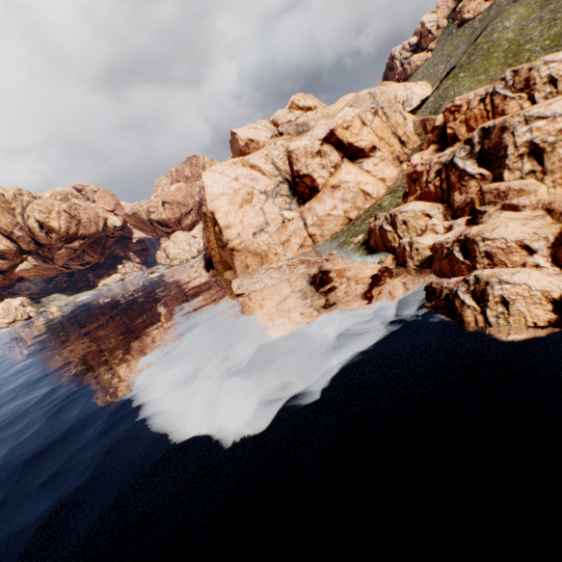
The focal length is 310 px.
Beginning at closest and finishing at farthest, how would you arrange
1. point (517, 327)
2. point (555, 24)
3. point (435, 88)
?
point (517, 327) → point (555, 24) → point (435, 88)

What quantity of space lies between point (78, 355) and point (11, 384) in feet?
25.3

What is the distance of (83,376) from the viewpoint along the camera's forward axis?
30165 millimetres

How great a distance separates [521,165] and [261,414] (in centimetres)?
2603

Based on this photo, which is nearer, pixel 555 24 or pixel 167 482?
pixel 167 482

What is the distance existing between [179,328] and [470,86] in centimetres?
7534

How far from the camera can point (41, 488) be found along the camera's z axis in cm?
1562

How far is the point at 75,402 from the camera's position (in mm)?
24741

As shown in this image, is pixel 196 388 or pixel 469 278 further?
pixel 196 388

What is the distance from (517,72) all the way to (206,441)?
59.5 m

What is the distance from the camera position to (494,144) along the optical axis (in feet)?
84.5

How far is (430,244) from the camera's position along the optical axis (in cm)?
2626

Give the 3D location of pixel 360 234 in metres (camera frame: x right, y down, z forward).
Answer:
(10.77, -6.27, 42.11)

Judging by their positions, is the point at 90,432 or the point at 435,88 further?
the point at 435,88

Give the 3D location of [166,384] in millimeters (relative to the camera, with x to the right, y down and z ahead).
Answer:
(-8325, 7501, 22249)

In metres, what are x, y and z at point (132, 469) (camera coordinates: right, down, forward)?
(-7.09, 9.03, 14.54)

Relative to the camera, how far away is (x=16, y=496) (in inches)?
617

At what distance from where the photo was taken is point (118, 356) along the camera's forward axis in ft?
107

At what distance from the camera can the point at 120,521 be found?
11.9 metres

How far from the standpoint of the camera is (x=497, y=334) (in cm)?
1486

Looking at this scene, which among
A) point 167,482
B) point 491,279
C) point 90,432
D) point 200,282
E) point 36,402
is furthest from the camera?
point 200,282

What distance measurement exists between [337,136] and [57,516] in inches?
2401

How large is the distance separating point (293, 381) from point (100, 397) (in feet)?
54.8
